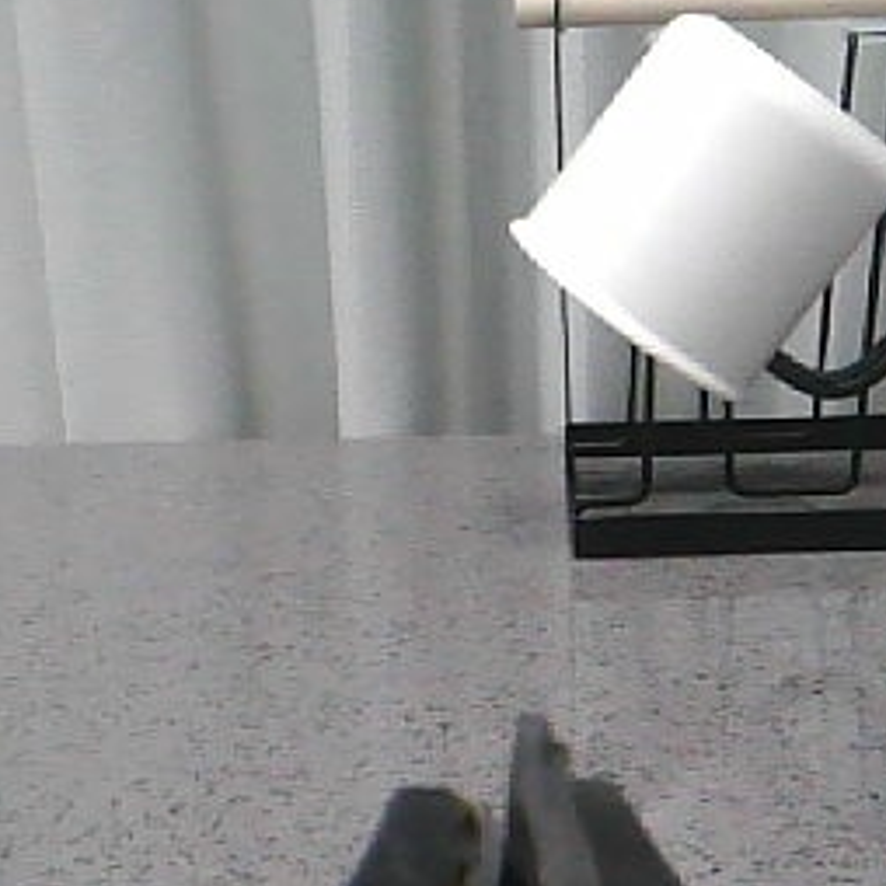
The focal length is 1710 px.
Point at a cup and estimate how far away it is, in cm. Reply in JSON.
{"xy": [720, 186], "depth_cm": 49.3}
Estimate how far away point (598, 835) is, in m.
0.111
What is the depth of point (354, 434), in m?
0.728
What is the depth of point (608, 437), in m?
0.667
